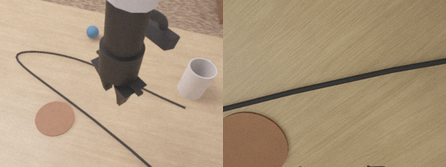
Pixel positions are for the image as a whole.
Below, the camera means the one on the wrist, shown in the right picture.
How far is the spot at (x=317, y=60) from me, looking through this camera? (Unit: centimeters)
Around 25.2 centimeters.

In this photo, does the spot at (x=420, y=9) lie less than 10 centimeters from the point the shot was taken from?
No.

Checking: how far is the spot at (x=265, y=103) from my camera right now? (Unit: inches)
Around 10.6 inches.

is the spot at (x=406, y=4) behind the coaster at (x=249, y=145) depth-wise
No.

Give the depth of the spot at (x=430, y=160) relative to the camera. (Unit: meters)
Around 0.291 meters.

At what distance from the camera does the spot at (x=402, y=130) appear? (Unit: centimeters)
Around 27.8 centimeters.

